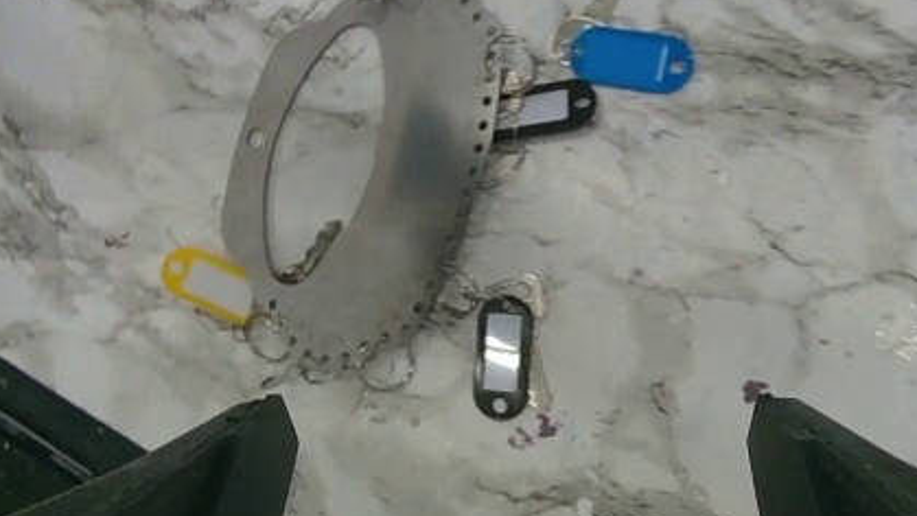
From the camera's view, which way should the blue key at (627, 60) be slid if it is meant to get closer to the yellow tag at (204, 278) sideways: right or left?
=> left
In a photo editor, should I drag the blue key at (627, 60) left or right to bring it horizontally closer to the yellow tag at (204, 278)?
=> left
